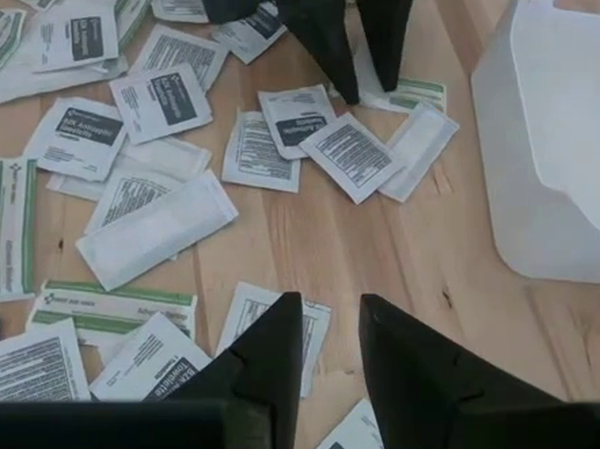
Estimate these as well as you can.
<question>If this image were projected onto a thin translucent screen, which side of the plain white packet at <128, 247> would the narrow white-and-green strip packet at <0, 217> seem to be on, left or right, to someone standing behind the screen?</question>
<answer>Right</answer>
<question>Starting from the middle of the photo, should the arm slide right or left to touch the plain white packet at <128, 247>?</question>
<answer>Left</answer>
